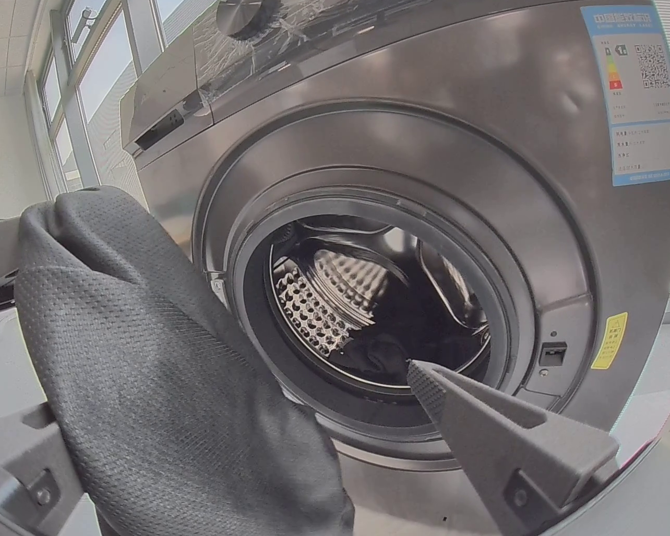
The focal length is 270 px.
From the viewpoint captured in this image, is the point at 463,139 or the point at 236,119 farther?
the point at 236,119

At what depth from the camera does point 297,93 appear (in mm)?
180

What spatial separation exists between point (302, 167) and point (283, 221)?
2.24 inches

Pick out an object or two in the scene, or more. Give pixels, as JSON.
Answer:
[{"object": "garment", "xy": [169, 389]}]

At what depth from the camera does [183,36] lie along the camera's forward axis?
0.191 meters

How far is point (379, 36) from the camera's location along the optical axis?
13.9 centimetres

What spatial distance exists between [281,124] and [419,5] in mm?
136

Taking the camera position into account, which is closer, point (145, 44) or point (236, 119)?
point (236, 119)

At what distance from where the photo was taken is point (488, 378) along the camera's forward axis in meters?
0.237

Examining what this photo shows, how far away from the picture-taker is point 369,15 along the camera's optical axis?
0.431ft

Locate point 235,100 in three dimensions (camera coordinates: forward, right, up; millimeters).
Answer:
(200, -84, 148)

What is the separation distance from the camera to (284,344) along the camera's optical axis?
404 millimetres

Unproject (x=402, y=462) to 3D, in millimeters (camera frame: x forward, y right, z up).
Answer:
(345, 103, -269)

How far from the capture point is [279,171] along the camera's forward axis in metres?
0.229

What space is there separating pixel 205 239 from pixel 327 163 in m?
0.198

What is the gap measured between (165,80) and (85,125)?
2.528 meters

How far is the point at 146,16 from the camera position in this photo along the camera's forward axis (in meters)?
0.761
